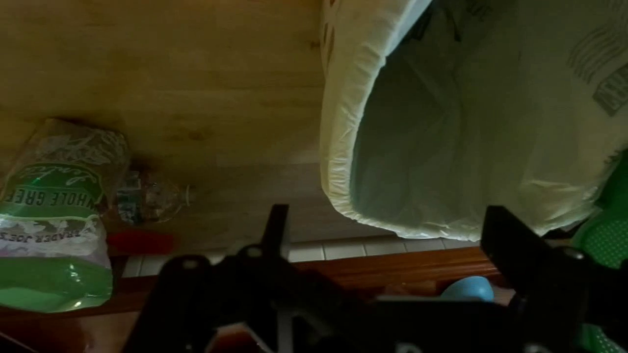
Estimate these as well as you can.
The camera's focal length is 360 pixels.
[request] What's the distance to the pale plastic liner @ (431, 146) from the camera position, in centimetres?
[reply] 31.3
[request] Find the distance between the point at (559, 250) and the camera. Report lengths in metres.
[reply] 0.117
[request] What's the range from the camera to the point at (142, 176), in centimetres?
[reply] 44.5
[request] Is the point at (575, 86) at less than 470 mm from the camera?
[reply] yes
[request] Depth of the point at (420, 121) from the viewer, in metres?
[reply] 0.327
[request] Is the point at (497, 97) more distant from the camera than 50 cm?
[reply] no
